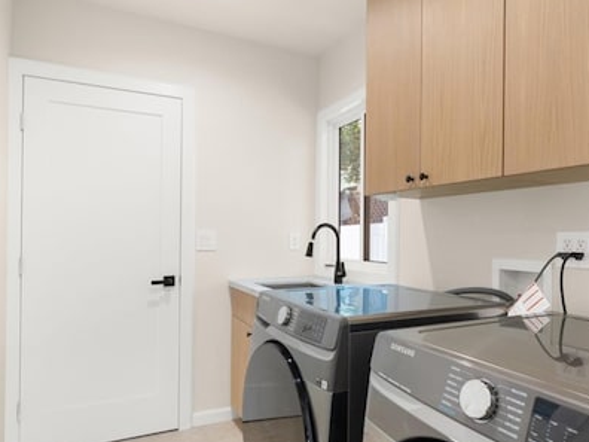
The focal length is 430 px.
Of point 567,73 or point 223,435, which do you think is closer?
point 567,73

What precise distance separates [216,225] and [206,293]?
1.48 feet

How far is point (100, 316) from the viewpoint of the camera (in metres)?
2.59

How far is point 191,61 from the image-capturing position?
113 inches

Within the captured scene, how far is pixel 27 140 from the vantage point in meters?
2.47

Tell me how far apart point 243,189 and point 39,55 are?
1.34 m

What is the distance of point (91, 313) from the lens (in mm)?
2572

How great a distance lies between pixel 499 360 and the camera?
28.9 inches

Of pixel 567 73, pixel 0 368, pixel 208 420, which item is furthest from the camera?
pixel 208 420

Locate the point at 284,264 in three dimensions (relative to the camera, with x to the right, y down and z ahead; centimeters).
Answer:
(-6, 31, 307)

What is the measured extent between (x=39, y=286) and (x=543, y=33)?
261cm

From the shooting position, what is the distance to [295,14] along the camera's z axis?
8.58 ft

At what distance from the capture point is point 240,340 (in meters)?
2.71

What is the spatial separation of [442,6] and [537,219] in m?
0.78

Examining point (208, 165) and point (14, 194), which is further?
point (208, 165)

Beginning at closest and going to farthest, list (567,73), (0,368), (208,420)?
1. (567,73)
2. (0,368)
3. (208,420)

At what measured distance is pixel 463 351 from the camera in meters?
0.79

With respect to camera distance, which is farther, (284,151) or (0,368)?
(284,151)

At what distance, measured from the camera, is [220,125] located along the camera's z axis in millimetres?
2917

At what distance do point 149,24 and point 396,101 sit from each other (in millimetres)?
1872

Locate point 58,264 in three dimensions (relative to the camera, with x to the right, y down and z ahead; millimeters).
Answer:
(-1313, 246, 2518)

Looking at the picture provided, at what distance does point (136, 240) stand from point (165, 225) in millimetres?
193

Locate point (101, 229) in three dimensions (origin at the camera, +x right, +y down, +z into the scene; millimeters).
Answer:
(-1114, 56, 2607)
